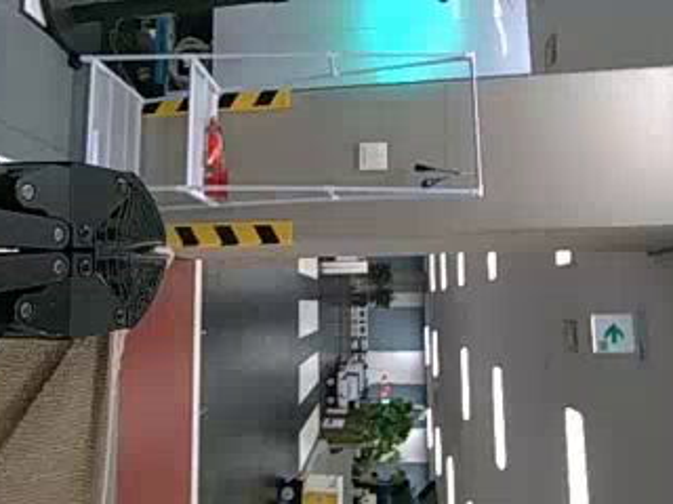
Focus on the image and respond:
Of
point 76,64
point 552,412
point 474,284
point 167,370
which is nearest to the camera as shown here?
point 76,64

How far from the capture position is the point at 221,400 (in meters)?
3.42

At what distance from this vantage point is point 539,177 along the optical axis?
190.8 centimetres

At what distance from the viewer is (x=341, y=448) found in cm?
832.6

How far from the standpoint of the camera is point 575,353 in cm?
364.9

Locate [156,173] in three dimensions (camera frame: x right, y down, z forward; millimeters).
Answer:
(-847, -372, 2106)

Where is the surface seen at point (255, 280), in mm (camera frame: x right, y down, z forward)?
(-789, 275, 4402)

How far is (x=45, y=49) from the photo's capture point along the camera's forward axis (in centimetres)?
160.4

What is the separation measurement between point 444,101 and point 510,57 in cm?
37.6

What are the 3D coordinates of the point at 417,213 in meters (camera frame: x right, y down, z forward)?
(0.340, -0.165, 1.945)

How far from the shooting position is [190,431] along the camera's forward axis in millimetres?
2829

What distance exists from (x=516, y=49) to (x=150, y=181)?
1.78m

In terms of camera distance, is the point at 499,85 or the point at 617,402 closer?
the point at 499,85

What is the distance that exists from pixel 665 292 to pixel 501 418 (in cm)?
379.2

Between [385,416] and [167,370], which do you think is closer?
[167,370]

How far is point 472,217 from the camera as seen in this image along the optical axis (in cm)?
191.9

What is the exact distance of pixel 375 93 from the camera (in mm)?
2048

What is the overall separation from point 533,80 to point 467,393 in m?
6.89

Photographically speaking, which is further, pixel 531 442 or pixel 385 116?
pixel 531 442

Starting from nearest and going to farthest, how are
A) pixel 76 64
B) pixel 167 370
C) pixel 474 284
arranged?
pixel 76 64 → pixel 167 370 → pixel 474 284

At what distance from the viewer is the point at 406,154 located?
1993 millimetres

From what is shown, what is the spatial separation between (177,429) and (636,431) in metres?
2.75

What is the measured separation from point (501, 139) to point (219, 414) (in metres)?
2.70
